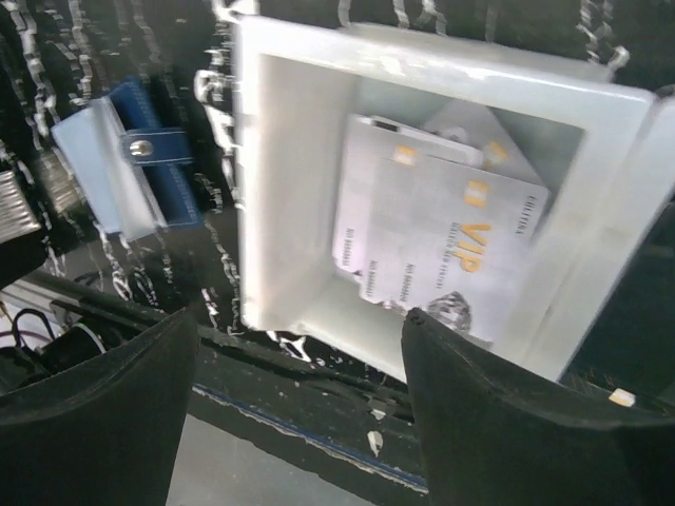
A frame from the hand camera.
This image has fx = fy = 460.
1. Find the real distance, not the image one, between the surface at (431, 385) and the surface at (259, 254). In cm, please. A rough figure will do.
11 centimetres
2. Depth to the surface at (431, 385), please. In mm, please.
115 millimetres
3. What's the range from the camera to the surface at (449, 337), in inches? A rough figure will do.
5 inches
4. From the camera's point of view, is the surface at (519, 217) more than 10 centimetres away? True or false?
True
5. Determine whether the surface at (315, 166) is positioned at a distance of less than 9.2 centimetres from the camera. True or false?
False
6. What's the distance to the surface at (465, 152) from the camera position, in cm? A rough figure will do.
19 centimetres
